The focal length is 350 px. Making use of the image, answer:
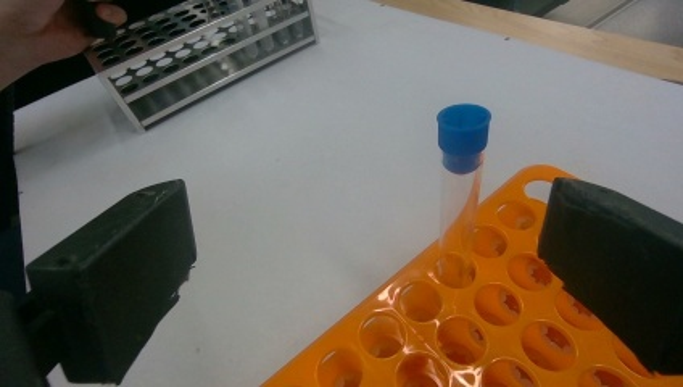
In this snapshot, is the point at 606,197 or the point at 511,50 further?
the point at 511,50

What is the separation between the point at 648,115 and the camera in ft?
0.89

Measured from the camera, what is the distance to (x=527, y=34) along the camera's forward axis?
0.42 meters

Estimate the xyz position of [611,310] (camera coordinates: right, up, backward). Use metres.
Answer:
(0.054, -0.023, -0.069)

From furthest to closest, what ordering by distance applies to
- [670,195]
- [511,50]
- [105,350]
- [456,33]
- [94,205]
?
[456,33] > [511,50] > [94,205] > [670,195] > [105,350]

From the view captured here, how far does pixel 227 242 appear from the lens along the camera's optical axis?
25.7 centimetres

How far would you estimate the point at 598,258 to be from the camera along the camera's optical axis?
2.76 inches

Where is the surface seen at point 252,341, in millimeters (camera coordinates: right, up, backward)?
(-52, -87, -205)

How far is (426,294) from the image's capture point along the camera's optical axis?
15.7 cm

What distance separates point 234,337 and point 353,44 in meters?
0.36

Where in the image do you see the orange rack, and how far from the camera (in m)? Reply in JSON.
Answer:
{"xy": [484, 315], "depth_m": 0.147}

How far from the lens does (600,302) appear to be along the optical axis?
7.1cm

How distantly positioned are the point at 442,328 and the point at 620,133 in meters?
0.23

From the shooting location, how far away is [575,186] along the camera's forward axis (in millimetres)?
76

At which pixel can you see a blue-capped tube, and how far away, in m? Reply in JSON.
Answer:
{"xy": [461, 186], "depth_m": 0.124}

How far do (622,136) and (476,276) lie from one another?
0.20 meters

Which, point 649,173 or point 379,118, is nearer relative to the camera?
point 649,173

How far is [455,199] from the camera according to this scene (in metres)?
0.13

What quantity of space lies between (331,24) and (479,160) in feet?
1.41
